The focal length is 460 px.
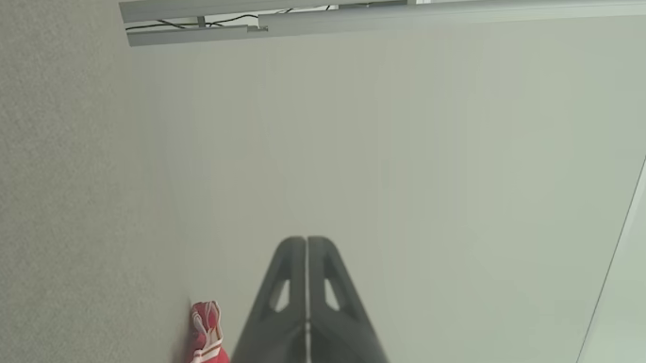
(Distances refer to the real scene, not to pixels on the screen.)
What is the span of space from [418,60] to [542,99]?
0.544ft

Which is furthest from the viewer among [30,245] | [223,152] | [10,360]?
[223,152]

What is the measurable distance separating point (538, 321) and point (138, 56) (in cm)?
68.7

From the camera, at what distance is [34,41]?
0.916 feet

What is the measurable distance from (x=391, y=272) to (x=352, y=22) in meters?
0.343

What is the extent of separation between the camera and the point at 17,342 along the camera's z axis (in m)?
0.230

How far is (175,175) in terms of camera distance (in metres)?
0.585

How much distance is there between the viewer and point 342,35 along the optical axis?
538mm

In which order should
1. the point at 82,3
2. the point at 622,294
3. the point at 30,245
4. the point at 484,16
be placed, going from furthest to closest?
the point at 622,294, the point at 484,16, the point at 82,3, the point at 30,245

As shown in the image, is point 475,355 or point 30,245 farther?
point 475,355

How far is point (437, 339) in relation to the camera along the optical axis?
714 mm

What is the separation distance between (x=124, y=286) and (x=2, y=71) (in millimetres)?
199

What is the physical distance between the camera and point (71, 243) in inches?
11.65

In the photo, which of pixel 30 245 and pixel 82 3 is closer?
pixel 30 245

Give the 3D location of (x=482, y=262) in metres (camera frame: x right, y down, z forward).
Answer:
(0.231, 0.119, 0.662)

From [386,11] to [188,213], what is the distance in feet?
1.143

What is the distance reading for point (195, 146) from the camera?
58.7 centimetres

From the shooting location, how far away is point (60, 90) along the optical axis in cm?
30.7

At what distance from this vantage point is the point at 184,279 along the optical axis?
553mm

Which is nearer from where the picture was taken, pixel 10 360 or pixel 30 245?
pixel 10 360

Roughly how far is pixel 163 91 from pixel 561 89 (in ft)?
1.579

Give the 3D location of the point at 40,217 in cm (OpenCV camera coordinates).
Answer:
(-16.6, 2.1, 26.3)

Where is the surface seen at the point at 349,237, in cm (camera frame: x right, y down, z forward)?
(3.7, 7.8, 63.4)
